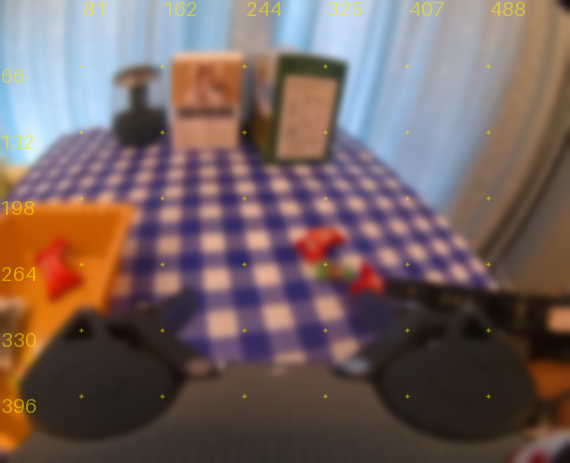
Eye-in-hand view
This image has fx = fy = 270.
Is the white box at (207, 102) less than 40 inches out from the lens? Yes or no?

yes

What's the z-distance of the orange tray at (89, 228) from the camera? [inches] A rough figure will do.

10 inches

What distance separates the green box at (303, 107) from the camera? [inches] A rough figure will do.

16 inches

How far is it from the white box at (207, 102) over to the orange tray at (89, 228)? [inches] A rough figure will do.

12 inches

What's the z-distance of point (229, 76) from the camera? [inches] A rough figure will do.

16 inches

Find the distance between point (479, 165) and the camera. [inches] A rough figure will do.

33 inches

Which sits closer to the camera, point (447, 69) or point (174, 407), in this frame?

point (174, 407)

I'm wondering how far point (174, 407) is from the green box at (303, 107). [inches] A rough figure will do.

17 inches

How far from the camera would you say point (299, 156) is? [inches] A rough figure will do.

18 inches

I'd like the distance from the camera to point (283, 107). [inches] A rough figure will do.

16 inches

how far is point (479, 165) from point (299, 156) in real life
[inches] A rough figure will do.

35 inches

